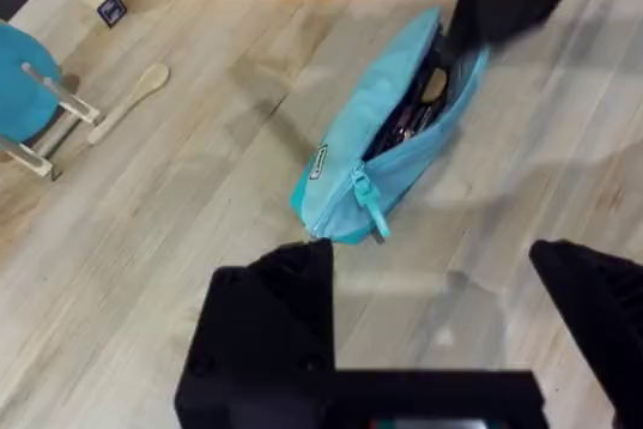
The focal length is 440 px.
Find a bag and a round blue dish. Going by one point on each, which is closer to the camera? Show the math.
Bag: at (352, 187), depth: about 33.6 cm
Round blue dish: at (0, 98), depth: about 39.2 cm
Compare the depths: 33.6 < 39.2
Closer to the camera: bag
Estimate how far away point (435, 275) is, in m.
0.405
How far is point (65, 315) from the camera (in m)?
0.401
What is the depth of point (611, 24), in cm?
47.3
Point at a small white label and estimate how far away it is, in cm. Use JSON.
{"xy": [317, 167], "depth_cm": 38.2}
